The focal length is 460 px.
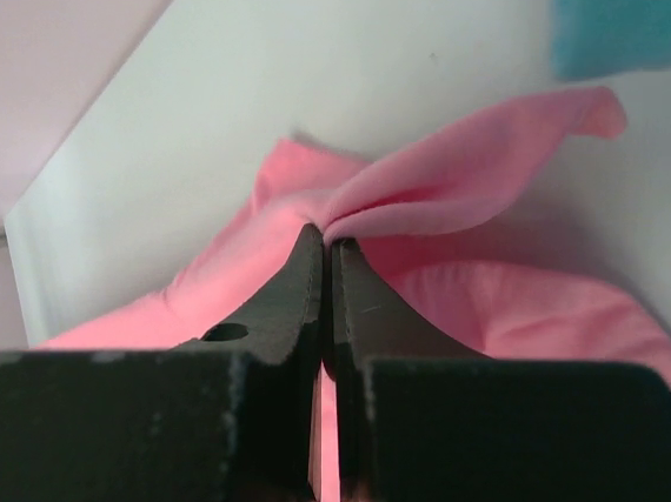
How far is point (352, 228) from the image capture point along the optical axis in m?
0.13

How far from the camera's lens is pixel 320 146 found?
0.28 metres

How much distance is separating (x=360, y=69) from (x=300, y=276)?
191mm

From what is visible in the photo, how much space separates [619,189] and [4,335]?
887 millimetres

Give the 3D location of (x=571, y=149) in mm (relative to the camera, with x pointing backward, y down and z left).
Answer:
(-183, -42, -96)

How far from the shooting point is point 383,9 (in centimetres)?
24.4

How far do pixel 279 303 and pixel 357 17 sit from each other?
22.5 centimetres

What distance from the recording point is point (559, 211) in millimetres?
187

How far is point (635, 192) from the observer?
0.17 metres

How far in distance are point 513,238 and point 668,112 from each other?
70mm

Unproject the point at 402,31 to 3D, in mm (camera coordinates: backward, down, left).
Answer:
(-237, -118, -36)

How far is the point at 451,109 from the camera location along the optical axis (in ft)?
0.72

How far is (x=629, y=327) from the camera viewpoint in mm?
159

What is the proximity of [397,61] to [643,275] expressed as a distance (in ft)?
0.51

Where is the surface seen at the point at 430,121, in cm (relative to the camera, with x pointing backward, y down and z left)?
(-22.7, -6.6, -4.8)

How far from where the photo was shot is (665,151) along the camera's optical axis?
165mm

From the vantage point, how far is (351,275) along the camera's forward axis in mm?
100
